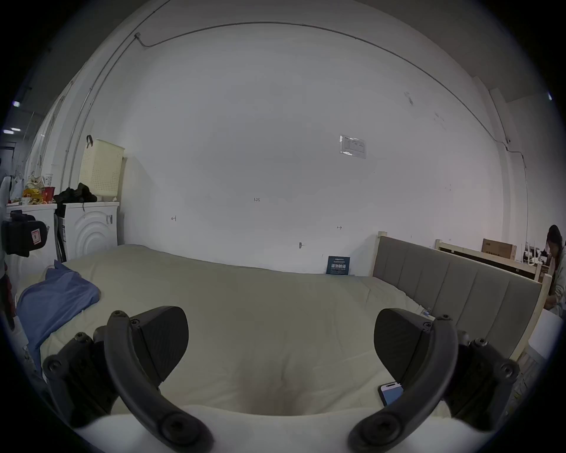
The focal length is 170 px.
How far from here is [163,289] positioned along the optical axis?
1.914ft

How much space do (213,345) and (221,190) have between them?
98.4 cm

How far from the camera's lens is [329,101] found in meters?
1.079

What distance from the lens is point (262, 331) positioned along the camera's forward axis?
47.8cm

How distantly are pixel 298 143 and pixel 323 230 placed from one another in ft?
2.147

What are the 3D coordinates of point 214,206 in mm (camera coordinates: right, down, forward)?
(-489, -145, 1123)

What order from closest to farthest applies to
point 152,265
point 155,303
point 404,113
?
point 155,303 < point 152,265 < point 404,113

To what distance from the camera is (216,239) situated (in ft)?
3.743

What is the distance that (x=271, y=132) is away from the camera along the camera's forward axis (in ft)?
3.588

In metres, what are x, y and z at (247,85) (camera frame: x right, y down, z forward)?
(-0.296, -1.161, 1.035)

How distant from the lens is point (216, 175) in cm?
110.6

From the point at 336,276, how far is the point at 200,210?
1.073 m

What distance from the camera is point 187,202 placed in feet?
3.648

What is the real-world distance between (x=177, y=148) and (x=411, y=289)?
1.834m

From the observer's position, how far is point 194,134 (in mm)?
1064

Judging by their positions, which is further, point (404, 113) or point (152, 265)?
point (404, 113)

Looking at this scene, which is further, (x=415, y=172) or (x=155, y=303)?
(x=415, y=172)

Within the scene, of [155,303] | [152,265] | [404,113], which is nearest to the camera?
[155,303]

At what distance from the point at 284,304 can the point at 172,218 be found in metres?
1.051

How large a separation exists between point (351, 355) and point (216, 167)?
1.285m

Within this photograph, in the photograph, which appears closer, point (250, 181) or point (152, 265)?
point (152, 265)

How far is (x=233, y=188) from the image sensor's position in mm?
1120

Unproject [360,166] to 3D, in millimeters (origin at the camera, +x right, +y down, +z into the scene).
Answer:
(593, -460, 1142)
